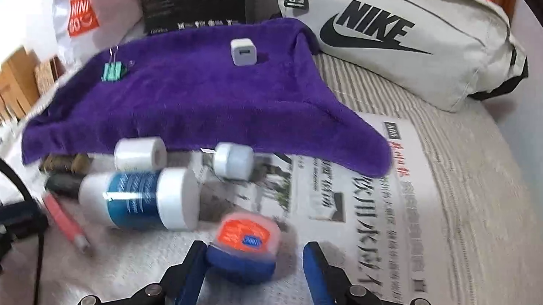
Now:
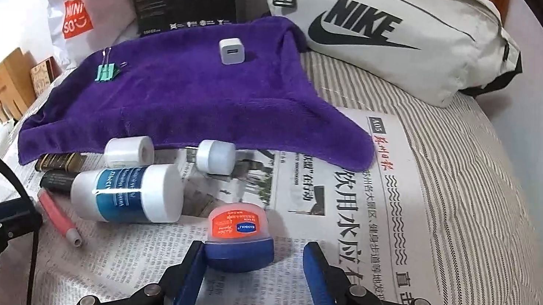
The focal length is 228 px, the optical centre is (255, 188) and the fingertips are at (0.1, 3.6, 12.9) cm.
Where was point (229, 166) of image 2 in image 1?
[247, 170]
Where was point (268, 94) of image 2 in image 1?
[282, 97]
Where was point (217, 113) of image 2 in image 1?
[229, 115]
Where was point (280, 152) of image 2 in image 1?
[297, 157]
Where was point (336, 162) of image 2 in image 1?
[354, 167]
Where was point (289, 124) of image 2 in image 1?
[304, 127]
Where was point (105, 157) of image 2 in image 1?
[115, 159]
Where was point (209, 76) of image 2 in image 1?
[219, 77]
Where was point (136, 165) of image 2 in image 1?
[149, 168]
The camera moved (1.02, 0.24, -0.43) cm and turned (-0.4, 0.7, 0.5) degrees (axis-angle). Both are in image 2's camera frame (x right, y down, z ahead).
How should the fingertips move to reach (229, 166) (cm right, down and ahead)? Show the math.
In image 1: (247, 170)
Lens distortion: small
Corrected for the turn = (247, 170) rotated by (0.4, -0.7, -0.5) degrees = (244, 168)
Disparity in x = 244 - 229 = 15 px
Pixels from centre = 244 - 255 = -11 px
Depth = (focal length * move right - pixels from centre * move ahead) / disparity = (228 * 1.02 - (-11) * (-0.43)) / 15 = (232.56 - 4.73) / 15 = 227.83 / 15 = 15.2 cm
Right of the camera = (x - centre x) * depth / focal length = (229 - 255) * 15.2 / 228 = -1.7 cm
Down from the camera = (y - centre y) * depth / focal length = (166 - 188) * 15.2 / 228 = -1.5 cm
From the fingertips = (right, down, depth) - fingertips = (-1.7, -1.5, 15.2) - (0.1, 3.6, 12.9) = (-1.8, -5.1, 2.3) cm
Between the fingers? no
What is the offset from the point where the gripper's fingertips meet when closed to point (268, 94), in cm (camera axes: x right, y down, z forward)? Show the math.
In image 1: (282, 97)
Lens distortion: too large to triangulate
Depth ≈ 20.1 cm
Right of the camera ≈ 1.2 cm
Down from the camera ≈ -8.8 cm
From the fingertips = (right, down, depth) - fingertips = (1.2, -8.8, 20.1) - (0.1, 3.6, 12.9) = (1.1, -12.4, 7.2) cm
Between the fingers? no
